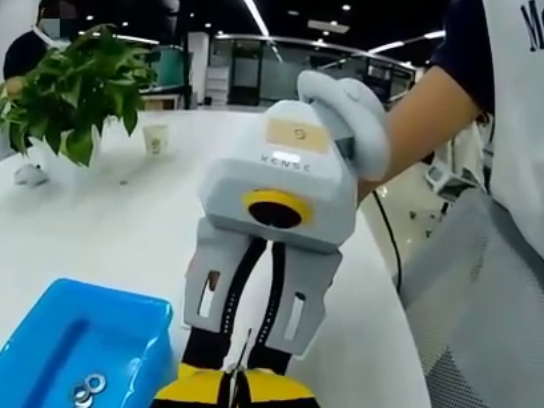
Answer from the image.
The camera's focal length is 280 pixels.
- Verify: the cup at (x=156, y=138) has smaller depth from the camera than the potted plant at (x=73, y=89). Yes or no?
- no
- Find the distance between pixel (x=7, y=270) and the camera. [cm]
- 24.6 cm
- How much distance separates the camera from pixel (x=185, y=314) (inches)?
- 5.6 in
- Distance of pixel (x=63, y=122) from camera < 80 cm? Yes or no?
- yes
